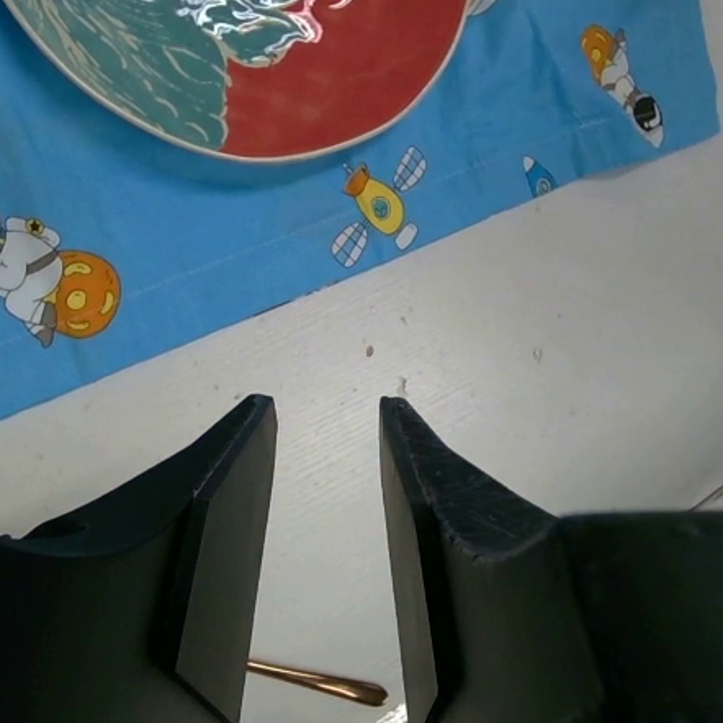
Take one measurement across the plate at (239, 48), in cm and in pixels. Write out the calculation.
Physical size ≈ 17.4 cm
Opposite edges: (43, 49), (452, 49)
Apparent size = 452 - 43 = 409 px
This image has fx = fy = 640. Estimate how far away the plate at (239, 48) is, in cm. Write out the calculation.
Depth = focal length × physical size / apparent size = 640 × 17.4 / 409 = 27.2 cm
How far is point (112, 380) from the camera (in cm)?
27.3
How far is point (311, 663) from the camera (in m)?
0.33
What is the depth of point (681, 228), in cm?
40.8
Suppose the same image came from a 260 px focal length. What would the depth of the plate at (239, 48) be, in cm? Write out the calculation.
Depth = focal length × physical size / apparent size = 260 × 17.4 / 409 = 11.1 cm
